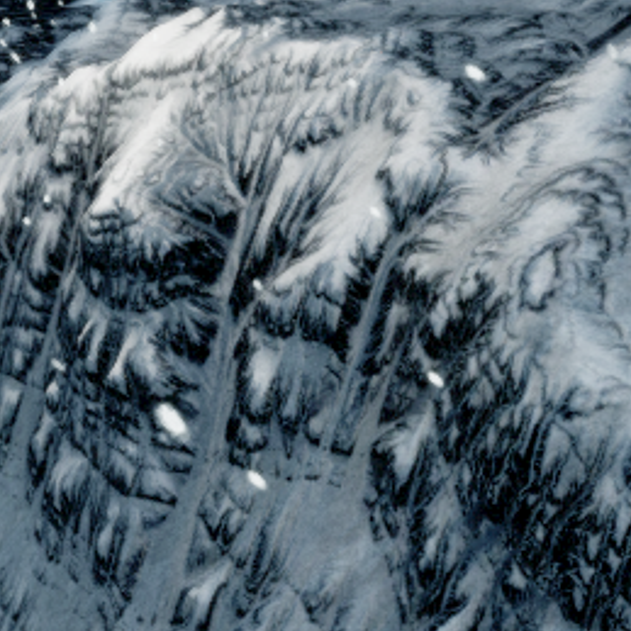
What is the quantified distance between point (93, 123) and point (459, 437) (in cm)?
385

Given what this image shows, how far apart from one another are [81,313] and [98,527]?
127 centimetres

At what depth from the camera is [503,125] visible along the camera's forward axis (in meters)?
3.59

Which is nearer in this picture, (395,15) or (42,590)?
(42,590)

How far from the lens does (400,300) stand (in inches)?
127

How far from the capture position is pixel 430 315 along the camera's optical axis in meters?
3.00

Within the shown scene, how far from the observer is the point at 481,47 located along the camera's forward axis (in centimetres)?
433

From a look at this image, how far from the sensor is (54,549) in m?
4.66

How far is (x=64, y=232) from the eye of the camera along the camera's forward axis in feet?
18.1

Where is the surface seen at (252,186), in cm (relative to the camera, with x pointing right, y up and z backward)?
(-32, 66, -441)

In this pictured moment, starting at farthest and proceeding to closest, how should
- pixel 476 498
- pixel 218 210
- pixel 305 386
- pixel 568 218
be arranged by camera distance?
pixel 218 210, pixel 305 386, pixel 568 218, pixel 476 498

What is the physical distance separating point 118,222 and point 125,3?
4.96 m

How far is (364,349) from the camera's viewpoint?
11.1 ft

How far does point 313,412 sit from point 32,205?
3319 millimetres

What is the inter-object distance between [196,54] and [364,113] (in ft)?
4.56

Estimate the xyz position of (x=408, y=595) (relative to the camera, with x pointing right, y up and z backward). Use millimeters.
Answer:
(342, -1031, -2711)

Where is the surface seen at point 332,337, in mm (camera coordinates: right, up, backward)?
(90, -119, -3512)

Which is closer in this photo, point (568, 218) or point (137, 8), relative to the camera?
point (568, 218)

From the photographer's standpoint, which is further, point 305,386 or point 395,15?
point 395,15

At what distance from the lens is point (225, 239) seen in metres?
4.35

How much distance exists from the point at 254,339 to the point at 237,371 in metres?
0.25

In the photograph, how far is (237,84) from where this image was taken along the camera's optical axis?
4.74 meters

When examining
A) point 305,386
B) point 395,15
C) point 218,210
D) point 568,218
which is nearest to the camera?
point 568,218
